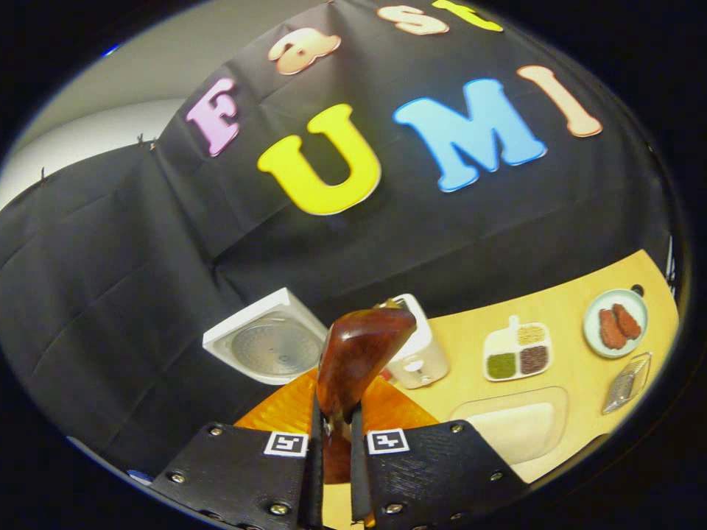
**Question:** Camera-wise, the point at (x=265, y=255) or the point at (x=375, y=232), which is closer?
1. the point at (x=375, y=232)
2. the point at (x=265, y=255)
**Answer:** 1

**Question:** Camera-wise, the point at (x=392, y=261) or the point at (x=360, y=419), which is closer?
1. the point at (x=360, y=419)
2. the point at (x=392, y=261)
**Answer:** 1

**Question:** Camera-wise, the point at (x=524, y=245) or the point at (x=464, y=397), which is closer?
1. the point at (x=464, y=397)
2. the point at (x=524, y=245)
**Answer:** 1

